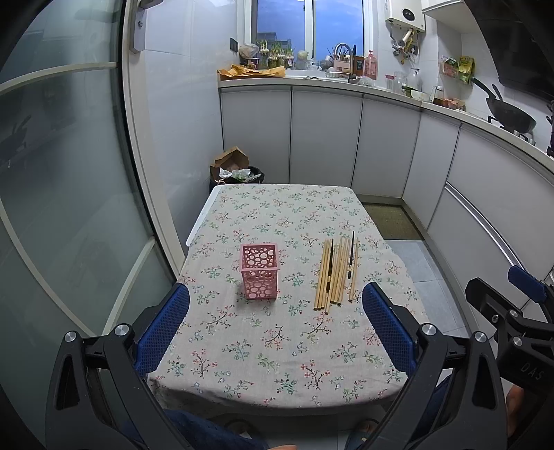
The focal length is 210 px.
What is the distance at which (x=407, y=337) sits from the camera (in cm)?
6.5

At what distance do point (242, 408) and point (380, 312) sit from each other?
0.34 meters

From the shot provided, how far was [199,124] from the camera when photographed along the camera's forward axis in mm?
836

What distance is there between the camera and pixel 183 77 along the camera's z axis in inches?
24.06

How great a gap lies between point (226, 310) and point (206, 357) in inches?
4.62

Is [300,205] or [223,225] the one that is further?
[300,205]

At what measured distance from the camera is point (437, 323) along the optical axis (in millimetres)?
648

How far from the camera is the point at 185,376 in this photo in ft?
0.94

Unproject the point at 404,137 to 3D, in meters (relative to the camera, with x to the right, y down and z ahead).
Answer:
(0.789, -0.551, 1.068)

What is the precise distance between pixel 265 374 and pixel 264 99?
119.5 cm

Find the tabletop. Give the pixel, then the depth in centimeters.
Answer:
(277, 346), 35.8 centimeters

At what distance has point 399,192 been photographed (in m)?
1.30

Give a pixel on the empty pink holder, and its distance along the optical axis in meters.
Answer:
[260,273], 0.405 meters

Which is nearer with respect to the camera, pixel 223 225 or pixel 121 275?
pixel 121 275

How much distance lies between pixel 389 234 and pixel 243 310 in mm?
1023

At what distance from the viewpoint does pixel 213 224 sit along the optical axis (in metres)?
0.66

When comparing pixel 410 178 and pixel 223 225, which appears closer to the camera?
pixel 223 225

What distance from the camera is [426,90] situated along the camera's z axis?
3.564 ft

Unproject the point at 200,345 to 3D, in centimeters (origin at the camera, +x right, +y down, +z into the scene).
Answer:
(-14.7, 22.8, 34.4)
